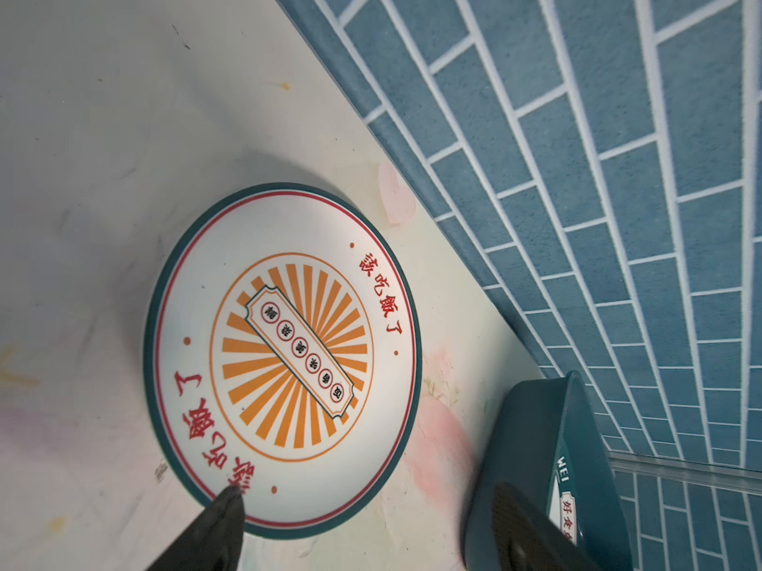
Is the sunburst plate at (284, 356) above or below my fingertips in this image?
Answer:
Above.
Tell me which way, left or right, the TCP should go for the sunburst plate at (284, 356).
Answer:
Left.
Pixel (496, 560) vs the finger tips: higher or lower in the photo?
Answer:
Lower.
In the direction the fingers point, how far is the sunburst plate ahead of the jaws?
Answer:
3.7 inches.
